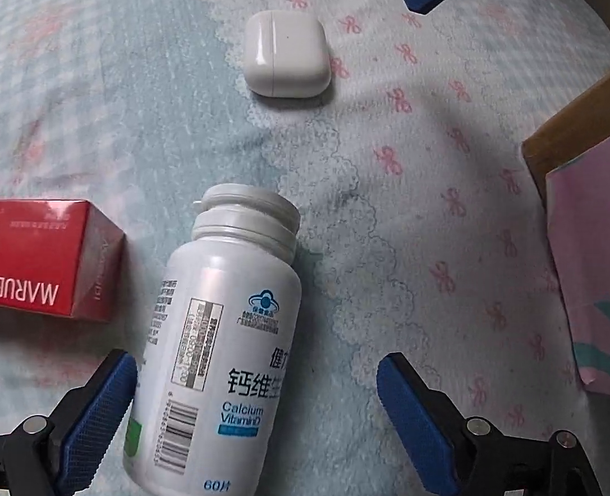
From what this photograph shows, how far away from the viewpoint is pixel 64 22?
154 mm

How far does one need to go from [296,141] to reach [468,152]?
0.10m

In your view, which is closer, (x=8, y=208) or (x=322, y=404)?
(x=8, y=208)

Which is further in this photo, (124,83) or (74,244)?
(124,83)

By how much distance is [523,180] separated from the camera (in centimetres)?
17.7

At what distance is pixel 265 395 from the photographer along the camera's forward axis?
0.10m

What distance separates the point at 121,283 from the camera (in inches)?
5.16

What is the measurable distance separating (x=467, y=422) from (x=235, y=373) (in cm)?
6.5

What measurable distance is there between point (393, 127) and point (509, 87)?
0.11 m

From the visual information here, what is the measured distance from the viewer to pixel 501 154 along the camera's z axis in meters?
0.18

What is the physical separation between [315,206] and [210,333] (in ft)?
0.26

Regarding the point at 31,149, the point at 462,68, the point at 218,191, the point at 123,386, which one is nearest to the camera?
the point at 123,386

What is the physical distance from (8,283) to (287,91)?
0.482 feet

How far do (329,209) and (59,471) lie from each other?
0.454 feet

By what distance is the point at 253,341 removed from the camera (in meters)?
0.10

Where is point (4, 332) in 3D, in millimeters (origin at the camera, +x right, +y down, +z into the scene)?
(-141, 39, 114)

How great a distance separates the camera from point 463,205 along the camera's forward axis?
165 mm

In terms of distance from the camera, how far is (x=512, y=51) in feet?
0.67

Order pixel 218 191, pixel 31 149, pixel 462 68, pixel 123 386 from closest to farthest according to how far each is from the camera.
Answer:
pixel 123 386, pixel 218 191, pixel 31 149, pixel 462 68

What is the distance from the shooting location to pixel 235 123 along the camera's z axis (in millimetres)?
155

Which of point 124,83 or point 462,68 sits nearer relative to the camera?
point 124,83

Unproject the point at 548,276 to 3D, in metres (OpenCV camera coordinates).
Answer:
(0.145, 0.015, 0.166)

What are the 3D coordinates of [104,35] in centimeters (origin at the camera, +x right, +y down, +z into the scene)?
(-11.6, -13.3, 15.6)
